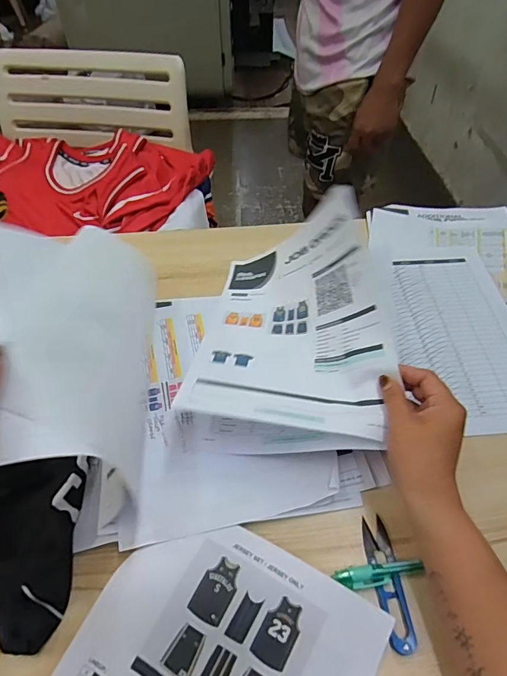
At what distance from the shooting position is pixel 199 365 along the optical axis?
44.9 cm

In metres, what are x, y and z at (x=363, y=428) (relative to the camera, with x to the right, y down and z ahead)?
(0.098, 0.080, 0.380)

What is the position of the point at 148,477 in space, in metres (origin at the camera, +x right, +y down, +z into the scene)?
(-0.101, 0.134, 0.414)

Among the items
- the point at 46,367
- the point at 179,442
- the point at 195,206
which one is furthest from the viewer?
the point at 195,206

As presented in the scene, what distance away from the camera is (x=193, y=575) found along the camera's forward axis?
356mm

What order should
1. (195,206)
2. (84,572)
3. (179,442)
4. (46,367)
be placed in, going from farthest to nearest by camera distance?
(195,206) > (179,442) > (84,572) > (46,367)

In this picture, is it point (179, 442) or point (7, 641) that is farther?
point (179, 442)

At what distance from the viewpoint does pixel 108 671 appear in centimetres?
33.2

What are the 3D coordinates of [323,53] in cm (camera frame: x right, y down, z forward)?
(14.7, -59.5, 89.7)

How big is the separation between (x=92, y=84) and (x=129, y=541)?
932 millimetres

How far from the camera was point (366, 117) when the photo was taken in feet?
2.845

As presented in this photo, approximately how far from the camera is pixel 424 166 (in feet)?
7.458

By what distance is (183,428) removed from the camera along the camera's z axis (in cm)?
45.4

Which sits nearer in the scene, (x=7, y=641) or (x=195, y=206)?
(x=7, y=641)

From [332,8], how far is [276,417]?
0.864 metres

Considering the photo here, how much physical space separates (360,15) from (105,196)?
602mm

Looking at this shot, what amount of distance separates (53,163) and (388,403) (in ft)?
2.889

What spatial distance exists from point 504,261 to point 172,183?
1.950 feet

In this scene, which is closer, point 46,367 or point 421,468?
point 46,367

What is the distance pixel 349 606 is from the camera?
1.142ft

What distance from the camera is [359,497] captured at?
41.1 centimetres

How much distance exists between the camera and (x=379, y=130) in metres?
0.875

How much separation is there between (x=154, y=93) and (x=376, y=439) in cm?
84.8
